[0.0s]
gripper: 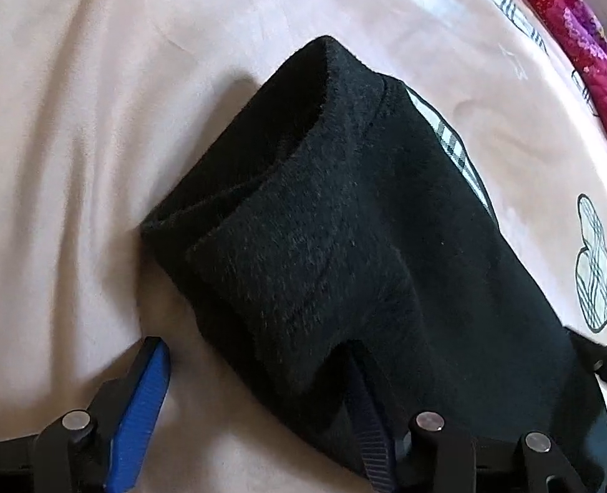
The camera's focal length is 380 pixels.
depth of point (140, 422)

Point (140, 422) has a depth from the camera of 81mm.

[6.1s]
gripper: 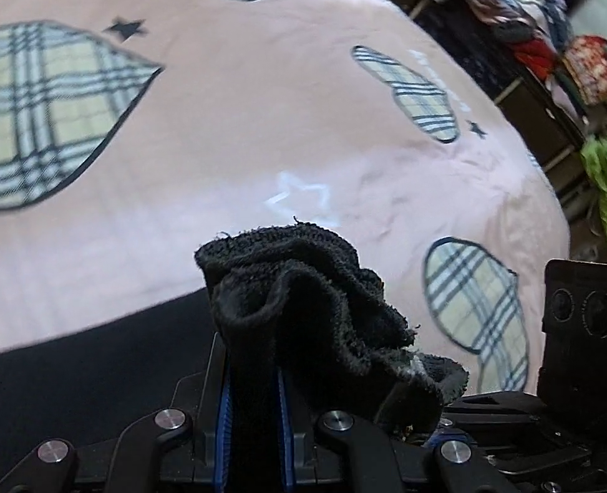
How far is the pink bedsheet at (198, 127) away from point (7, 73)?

The pink bedsheet at (198, 127) and point (7, 73) are 169mm apart.

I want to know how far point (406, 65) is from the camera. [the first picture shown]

The camera is separated from point (406, 65) by 266mm.

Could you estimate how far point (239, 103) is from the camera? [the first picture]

The distance from the camera to point (239, 103) is 165mm.

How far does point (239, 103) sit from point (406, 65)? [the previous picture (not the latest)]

The 3D distance between point (406, 65) and point (239, 103) comes to 166mm.

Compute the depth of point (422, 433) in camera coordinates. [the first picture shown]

Along the camera's viewing axis, point (422, 433) is 73mm out.

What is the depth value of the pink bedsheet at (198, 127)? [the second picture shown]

The estimated depth of the pink bedsheet at (198, 127) from the camera is 287mm.

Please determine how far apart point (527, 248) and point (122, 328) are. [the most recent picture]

The 3D distance between point (527, 248) and point (122, 328) comes to 517mm.

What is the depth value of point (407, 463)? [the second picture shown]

From where the picture was taken, point (407, 463) is about 69mm away.

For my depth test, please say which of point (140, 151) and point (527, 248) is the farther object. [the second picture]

Comparing point (527, 248) and point (140, 151), the more distant object is point (527, 248).

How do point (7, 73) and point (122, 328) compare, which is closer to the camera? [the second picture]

Between point (7, 73) and point (122, 328), the one that comes first in depth is point (122, 328).

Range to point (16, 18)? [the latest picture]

From the lens, point (16, 18) is about 240mm away.

